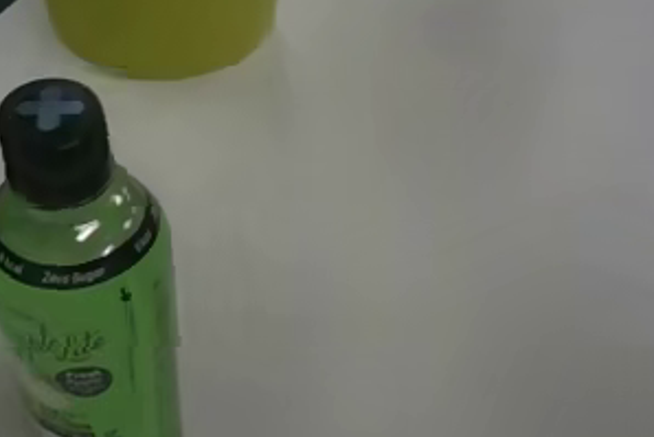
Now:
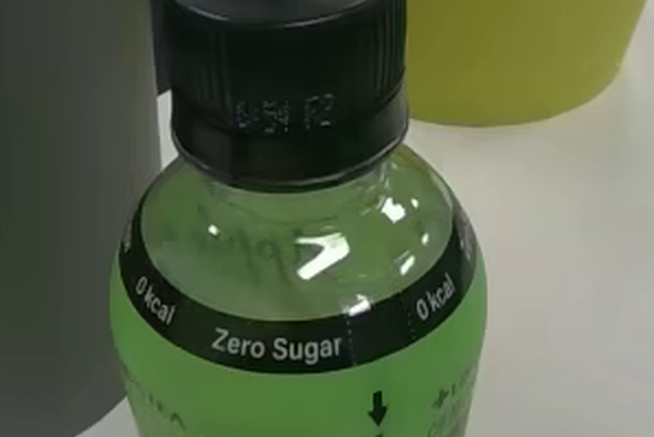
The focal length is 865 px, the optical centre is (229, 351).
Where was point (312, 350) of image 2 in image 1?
[90, 275]
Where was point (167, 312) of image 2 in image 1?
[19, 269]
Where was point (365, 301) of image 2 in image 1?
[111, 247]
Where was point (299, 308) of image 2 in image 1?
[81, 256]
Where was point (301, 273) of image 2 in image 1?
[79, 239]
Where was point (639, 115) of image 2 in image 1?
[287, 57]
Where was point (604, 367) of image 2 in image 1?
[277, 246]
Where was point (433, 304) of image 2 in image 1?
[142, 243]
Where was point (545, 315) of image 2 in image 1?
[237, 216]
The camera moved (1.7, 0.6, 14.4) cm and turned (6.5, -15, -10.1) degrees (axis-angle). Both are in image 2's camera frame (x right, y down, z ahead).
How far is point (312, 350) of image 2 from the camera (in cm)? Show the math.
Same point in image 1: (90, 275)
Lens distortion: small
Corrected for the turn = (90, 275) rotated by (-6.5, 15, 10.1) degrees = (324, 371)
Parallax in y = 371 - 350 = 21 px
Pixels from centre = 371 - 351 = 20 px
Depth = (focal length · move down - pixels from centre · move ahead) / parallax = (865 · 0.6 - 20 · 14.4) / 21 = (519 - 288) / 21 = 231 / 21 = 11.0 cm
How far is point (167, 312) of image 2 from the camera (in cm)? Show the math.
Same point in image 1: (19, 269)
Lens distortion: small
Corrected for the turn = (19, 269) rotated by (-6.5, 15, 10.1) degrees = (257, 354)
Parallax in x = 257 - 167 = 90 px
Pixels from centre = 257 - 229 = 28 px
Depth = (focal length · move right - pixels from centre · move ahead) / parallax = (865 · 1.7 - 28 · 14.4) / 90 = (1470.5 - 403.2) / 90 = 1067.3 / 90 = 11.9 cm
